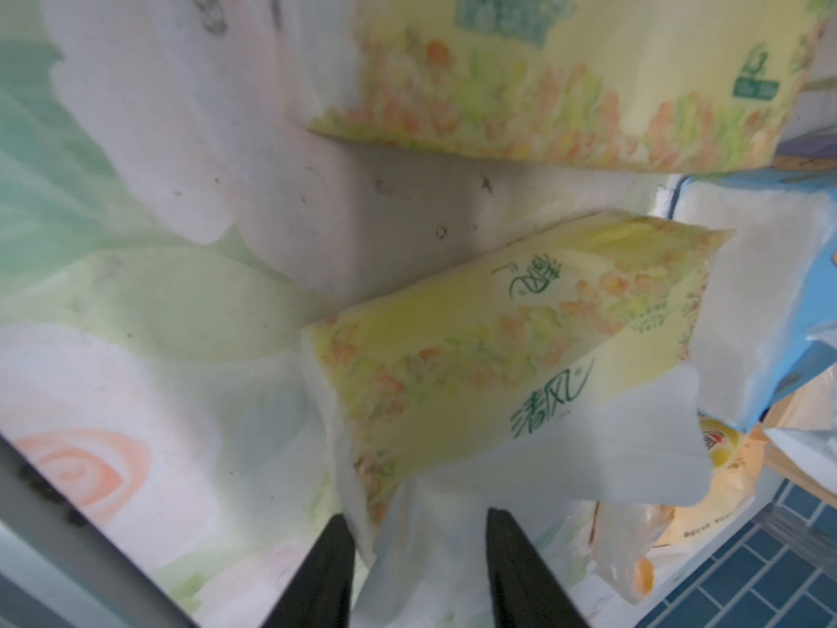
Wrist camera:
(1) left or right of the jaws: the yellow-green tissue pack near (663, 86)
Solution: Right.
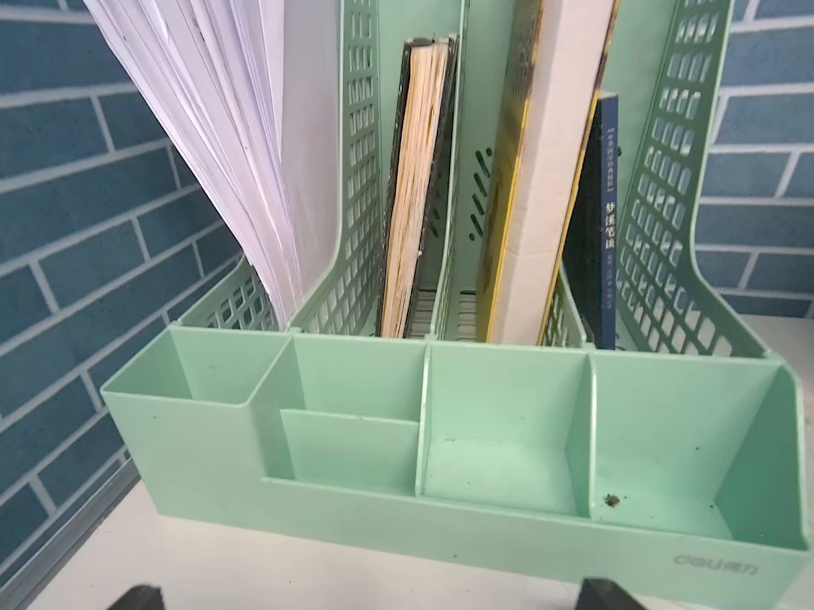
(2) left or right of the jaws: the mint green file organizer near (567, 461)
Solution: Right.
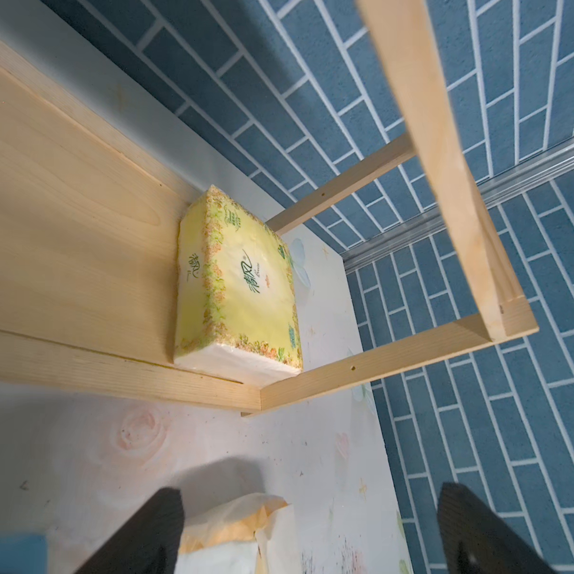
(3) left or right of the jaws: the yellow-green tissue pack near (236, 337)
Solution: Left.
